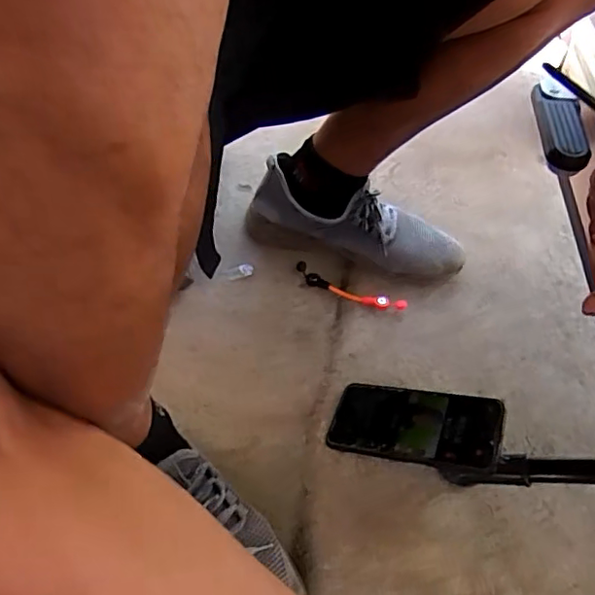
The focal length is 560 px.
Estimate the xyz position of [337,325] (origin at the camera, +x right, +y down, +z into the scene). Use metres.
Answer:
(0.047, 0.032, 0.654)

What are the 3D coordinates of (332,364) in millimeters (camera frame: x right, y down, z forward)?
(39, 74, 624)

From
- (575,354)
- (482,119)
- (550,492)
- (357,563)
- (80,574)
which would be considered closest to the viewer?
(80,574)

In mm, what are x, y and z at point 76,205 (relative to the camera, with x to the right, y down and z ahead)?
(-64, -27, 162)

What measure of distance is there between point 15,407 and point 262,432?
13.73 inches

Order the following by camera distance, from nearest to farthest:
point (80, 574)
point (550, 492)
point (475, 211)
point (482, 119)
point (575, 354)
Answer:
point (80, 574)
point (550, 492)
point (575, 354)
point (475, 211)
point (482, 119)

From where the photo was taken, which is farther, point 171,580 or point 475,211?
point 475,211

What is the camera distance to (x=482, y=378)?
62.7cm

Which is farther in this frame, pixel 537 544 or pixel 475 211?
pixel 475 211

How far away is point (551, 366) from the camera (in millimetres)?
646

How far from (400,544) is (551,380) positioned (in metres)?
0.265

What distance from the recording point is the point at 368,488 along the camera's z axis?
0.536m

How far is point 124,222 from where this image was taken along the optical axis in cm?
17.1

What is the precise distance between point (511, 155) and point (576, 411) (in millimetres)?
440

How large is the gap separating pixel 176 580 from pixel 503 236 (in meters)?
0.640

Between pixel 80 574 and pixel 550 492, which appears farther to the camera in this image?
pixel 550 492

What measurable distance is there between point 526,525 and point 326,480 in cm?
19.3

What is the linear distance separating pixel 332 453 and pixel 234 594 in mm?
302

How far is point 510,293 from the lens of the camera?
27.51 inches

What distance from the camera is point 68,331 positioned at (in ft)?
0.677

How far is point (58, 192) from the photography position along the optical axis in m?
0.158

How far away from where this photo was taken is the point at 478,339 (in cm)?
66.9

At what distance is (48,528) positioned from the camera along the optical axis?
0.229m
